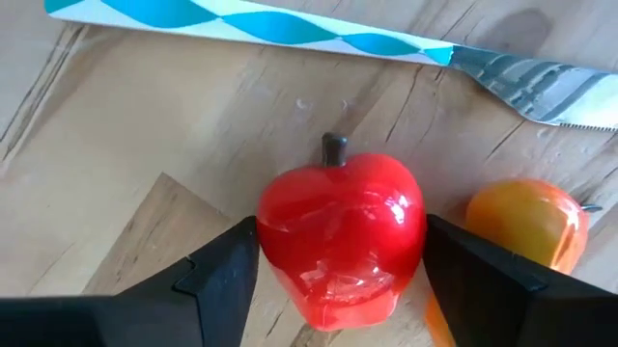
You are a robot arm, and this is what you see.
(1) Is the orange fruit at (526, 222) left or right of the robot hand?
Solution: Right
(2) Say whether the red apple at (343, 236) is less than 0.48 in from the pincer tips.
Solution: No
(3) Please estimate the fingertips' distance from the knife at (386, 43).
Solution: 6.0 cm
